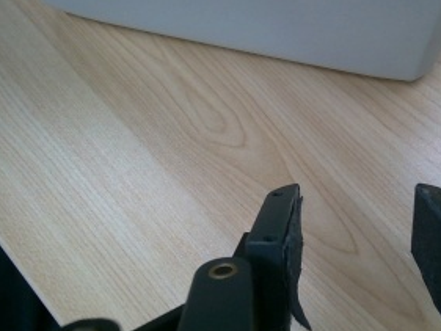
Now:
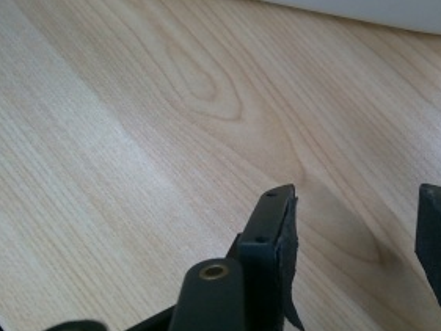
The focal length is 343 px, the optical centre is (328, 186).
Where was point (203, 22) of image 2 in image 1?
[214, 73]
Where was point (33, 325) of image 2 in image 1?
[80, 314]
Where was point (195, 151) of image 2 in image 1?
[209, 171]
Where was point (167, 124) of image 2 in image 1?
[187, 152]
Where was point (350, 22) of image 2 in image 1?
[328, 71]
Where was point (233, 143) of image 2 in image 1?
[239, 165]
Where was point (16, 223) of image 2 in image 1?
[66, 233]
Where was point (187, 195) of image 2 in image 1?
[203, 206]
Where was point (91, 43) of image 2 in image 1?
[127, 91]
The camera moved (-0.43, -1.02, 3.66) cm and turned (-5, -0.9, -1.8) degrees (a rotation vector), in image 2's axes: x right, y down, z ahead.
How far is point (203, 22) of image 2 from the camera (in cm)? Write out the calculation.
In image 1: (214, 73)
Lens distortion: small
With the camera's turn undone = (214, 73) rotated by (5, 0.9, 1.8) degrees = (220, 36)
Shift in x = 220 − 203 = 17 px
Pixels from centre = 220 − 328 = -108 px
Depth = (focal length × move right − pixels from centre × move ahead) / shift = (343 × (-0.43) − (-108) × 3.66) / 17 = (-147.49 − (-395.28)) / 17 = 247.79 / 17 = 14.6 cm
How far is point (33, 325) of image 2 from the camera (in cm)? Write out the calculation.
In image 1: (80, 314)
Lens distortion: small
With the camera's turn undone = (80, 314) rotated by (5, 0.9, 1.8) degrees = (91, 272)
Shift in x = 91 − 33 = 58 px
Pixels from centre = 91 − 328 = -237 px
Depth = (focal length × move right − pixels from centre × move ahead) / shift = (343 × (-0.43) − (-237) × 3.66) / 58 = (-147.49 − (-867.42)) / 58 = 719.93 / 58 = 12.4 cm
